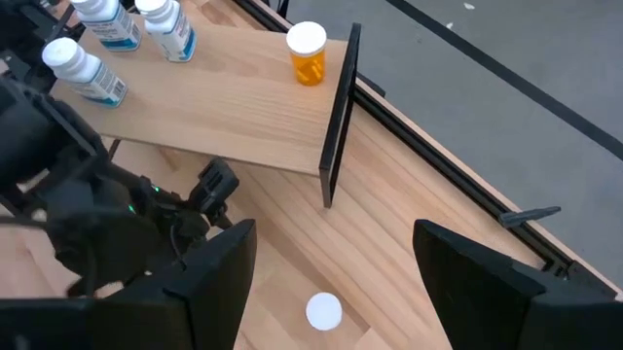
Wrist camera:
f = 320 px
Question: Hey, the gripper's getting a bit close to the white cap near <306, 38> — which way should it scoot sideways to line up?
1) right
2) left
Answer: 2) left

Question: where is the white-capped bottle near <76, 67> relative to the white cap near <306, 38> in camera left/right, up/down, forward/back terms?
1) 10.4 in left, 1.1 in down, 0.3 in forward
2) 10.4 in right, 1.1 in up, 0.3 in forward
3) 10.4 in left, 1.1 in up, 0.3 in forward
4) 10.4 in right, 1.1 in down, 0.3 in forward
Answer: 1) 10.4 in left, 1.1 in down, 0.3 in forward

